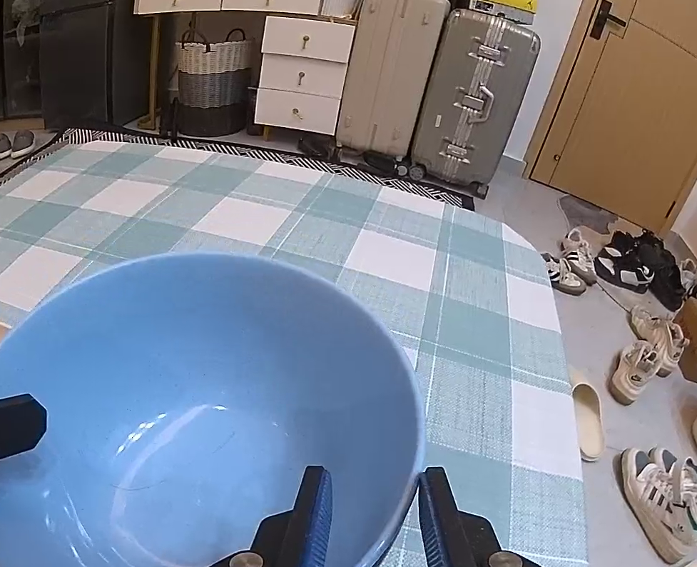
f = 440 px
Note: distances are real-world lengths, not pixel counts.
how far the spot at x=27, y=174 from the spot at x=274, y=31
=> 50.9 inches
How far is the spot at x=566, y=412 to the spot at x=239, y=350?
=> 9.4 inches
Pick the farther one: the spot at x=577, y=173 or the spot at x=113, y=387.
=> The spot at x=577, y=173
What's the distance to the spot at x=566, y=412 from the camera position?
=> 11.2 inches
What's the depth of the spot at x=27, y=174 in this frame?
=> 18.4 inches
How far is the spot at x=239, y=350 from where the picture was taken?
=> 7.7 inches
